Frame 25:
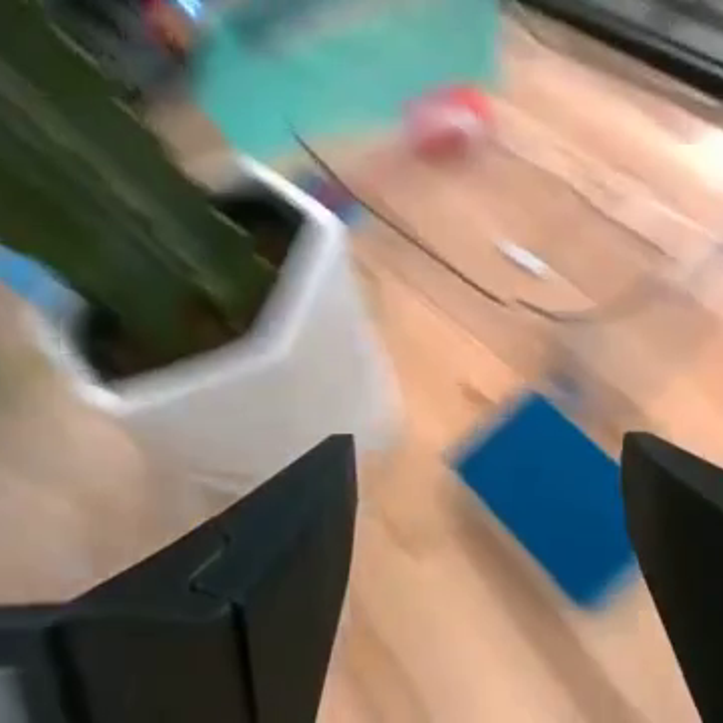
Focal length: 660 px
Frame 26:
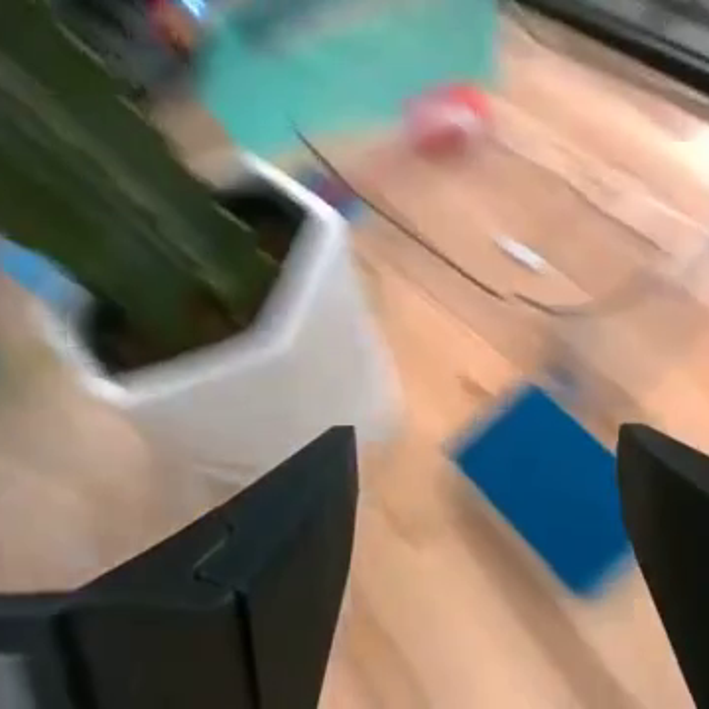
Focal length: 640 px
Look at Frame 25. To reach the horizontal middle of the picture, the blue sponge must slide left.
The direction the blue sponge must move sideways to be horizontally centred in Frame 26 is left.
